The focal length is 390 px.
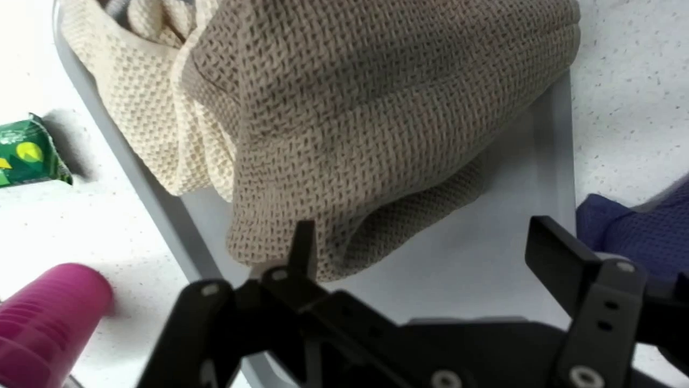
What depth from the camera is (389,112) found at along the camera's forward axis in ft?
0.575

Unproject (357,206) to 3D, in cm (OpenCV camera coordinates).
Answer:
(0.4, 0.7, 17.0)

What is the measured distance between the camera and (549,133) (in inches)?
10.91

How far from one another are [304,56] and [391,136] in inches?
1.95

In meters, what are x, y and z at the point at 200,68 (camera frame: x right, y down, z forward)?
(-0.068, -0.056, 0.182)

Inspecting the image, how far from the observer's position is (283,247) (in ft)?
0.610

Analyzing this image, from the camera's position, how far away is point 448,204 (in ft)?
0.808

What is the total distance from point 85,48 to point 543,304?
39.6cm

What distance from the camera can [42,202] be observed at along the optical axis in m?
0.307

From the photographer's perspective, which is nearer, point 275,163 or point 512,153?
point 275,163

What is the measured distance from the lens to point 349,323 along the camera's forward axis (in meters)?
0.086

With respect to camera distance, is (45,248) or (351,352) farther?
(45,248)

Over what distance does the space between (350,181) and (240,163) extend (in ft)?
0.185

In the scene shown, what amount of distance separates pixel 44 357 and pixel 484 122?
1.030ft

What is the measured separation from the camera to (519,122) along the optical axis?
28.0 centimetres

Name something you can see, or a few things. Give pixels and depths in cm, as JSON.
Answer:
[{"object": "blue towel", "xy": [645, 232], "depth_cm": 28.6}]

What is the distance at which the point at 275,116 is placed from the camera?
0.166m

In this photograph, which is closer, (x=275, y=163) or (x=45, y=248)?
(x=275, y=163)
